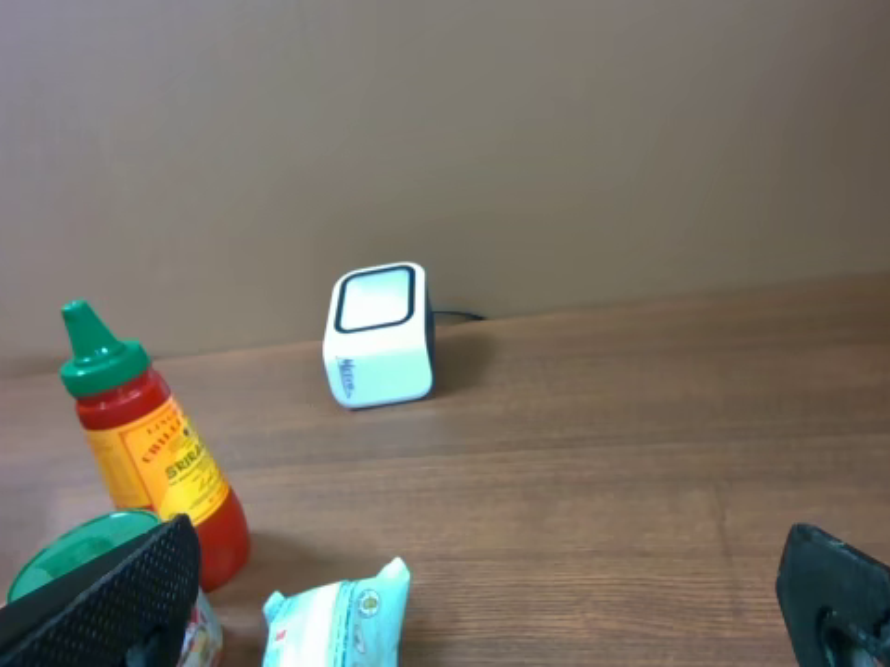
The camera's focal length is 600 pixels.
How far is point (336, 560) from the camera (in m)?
0.363
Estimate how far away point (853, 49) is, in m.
0.500
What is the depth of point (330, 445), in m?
0.478
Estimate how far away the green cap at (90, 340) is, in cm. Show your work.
True span ≈ 4.6 cm
Endpoints: (72, 303), (114, 387)
Apparent span = √((114 - 72)² + (387 - 303)²) = 94 px
Depth = focal length × true span / apparent span = 600 × 4.6 / 94 = 29.4 cm
